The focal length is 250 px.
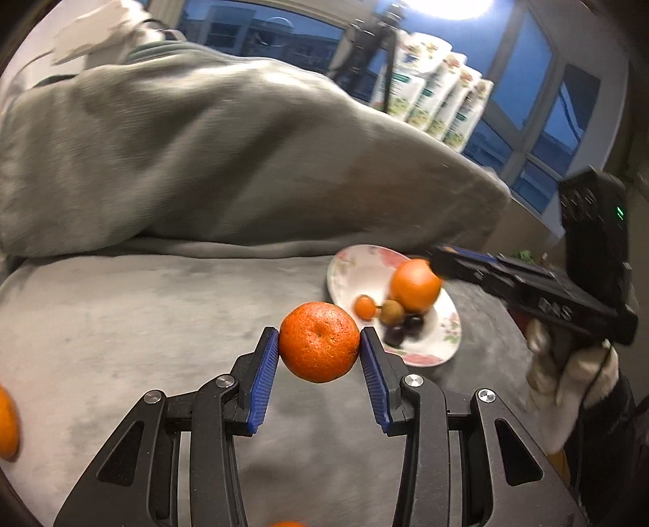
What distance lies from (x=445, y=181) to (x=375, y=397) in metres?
0.336

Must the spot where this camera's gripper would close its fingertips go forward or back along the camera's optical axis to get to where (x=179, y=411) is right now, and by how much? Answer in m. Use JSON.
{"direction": "back", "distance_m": 0.068}

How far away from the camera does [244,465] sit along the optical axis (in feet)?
0.420

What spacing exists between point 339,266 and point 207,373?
0.583 ft

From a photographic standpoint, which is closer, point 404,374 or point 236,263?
point 404,374

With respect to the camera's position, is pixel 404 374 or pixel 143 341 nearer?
pixel 404 374

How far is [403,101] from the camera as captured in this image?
37.6 centimetres

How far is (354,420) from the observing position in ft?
0.591

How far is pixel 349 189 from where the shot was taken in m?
0.267

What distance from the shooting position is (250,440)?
0.473ft

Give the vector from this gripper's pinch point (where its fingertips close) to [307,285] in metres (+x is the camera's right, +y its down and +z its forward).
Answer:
(-0.014, -0.017, 0.147)

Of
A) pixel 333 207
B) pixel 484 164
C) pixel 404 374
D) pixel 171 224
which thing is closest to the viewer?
pixel 404 374

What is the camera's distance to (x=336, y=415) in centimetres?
18.0

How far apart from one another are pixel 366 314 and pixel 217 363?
15.7 cm

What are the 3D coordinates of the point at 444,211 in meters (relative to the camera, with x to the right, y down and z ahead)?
(0.203, -0.094, 0.364)

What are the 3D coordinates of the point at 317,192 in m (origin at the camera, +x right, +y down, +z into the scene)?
(-0.003, -0.082, 0.257)

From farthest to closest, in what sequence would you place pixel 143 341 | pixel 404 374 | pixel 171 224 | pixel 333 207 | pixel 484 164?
pixel 484 164, pixel 333 207, pixel 171 224, pixel 143 341, pixel 404 374

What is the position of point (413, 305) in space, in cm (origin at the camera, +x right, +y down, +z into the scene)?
(10.4, 4.1, 26.3)

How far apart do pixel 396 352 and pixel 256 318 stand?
137mm

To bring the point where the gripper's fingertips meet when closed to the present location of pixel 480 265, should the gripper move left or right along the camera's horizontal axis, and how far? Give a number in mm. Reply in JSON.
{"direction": "right", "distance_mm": 107}

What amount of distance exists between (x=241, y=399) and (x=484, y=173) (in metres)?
0.464

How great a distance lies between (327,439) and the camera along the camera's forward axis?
16.2 cm

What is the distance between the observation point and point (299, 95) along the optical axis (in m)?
0.186

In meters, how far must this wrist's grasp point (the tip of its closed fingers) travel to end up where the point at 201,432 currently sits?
0.085

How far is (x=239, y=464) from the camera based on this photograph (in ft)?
0.418

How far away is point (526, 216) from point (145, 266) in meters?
0.822

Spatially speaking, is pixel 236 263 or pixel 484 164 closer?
pixel 236 263
